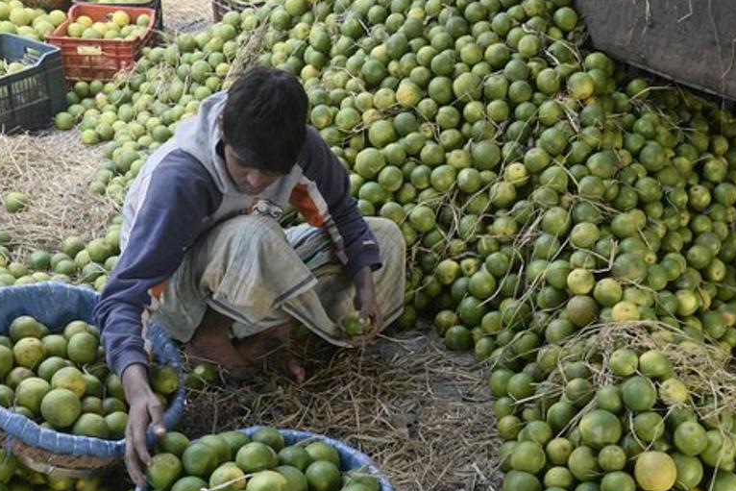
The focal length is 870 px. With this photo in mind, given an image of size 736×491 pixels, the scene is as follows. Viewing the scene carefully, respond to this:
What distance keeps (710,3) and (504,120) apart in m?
1.00

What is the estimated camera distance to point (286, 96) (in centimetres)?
284

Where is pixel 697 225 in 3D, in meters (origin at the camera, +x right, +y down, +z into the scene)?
(1.51, -0.09, 4.17)

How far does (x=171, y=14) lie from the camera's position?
905 centimetres

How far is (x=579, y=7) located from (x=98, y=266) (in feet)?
9.26

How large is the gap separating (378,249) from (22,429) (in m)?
1.74

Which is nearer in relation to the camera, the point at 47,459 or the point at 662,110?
the point at 47,459

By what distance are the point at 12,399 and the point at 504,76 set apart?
2778mm

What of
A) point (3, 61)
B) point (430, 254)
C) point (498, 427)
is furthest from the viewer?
point (3, 61)

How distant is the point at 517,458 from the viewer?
10.1 feet

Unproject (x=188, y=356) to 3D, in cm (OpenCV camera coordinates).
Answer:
(-80, 50, 382)

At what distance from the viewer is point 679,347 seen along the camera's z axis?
323 cm

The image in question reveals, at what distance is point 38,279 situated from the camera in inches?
162

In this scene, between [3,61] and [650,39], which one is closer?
[650,39]

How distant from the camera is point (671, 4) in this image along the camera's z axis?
167 inches

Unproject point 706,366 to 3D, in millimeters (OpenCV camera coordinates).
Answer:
(1205, 436, 3191)

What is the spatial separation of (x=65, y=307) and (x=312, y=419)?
1.15 m

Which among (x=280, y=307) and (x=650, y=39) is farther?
(x=650, y=39)

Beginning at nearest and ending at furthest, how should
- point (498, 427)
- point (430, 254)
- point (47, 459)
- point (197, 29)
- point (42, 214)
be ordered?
point (47, 459) → point (498, 427) → point (430, 254) → point (42, 214) → point (197, 29)

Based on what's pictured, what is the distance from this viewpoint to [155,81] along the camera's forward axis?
616 centimetres

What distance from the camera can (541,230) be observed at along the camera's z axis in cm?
397

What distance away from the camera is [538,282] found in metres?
3.79

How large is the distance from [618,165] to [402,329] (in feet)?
4.12
